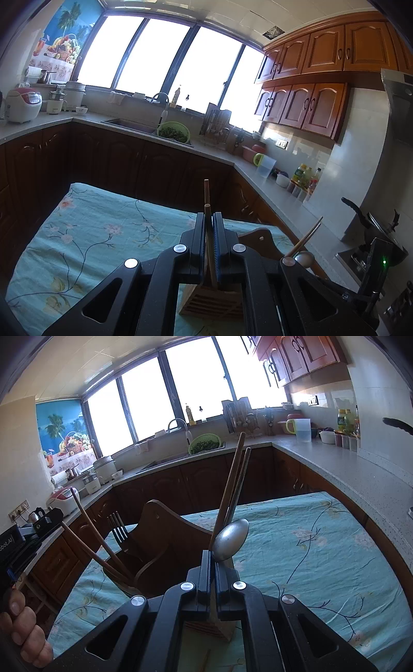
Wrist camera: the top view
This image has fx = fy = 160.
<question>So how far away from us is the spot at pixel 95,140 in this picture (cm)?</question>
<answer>Around 100.2 cm</answer>
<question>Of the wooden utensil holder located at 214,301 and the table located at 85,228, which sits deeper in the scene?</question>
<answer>The table</answer>
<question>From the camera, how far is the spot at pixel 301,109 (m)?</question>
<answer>Around 1.087 m</answer>
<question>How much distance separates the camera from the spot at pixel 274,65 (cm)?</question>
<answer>Around 132.5 cm</answer>
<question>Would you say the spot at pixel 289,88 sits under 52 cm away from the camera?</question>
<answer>No</answer>
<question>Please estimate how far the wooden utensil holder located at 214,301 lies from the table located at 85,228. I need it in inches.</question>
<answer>Around 11.8 in</answer>
